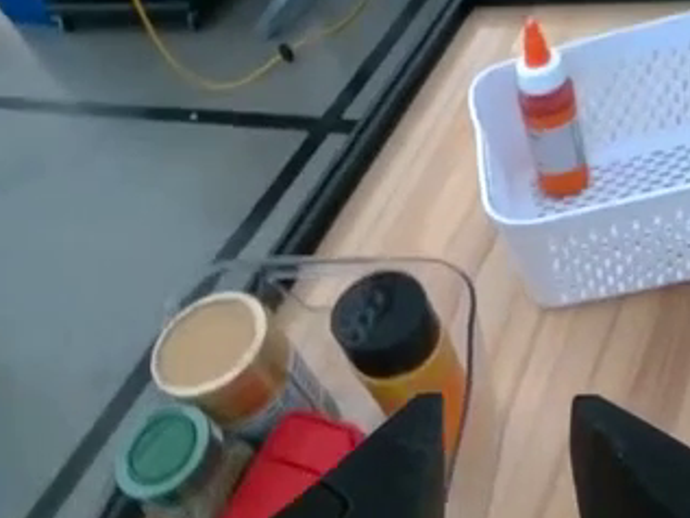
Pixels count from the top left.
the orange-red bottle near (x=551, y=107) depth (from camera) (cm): 41.5
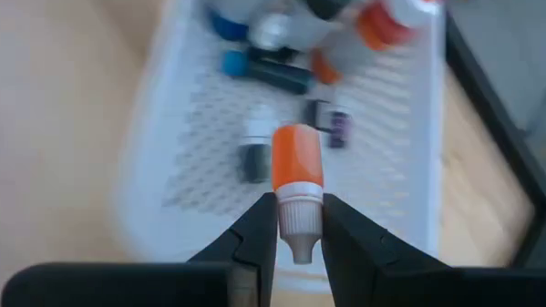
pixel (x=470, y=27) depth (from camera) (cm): 181.0
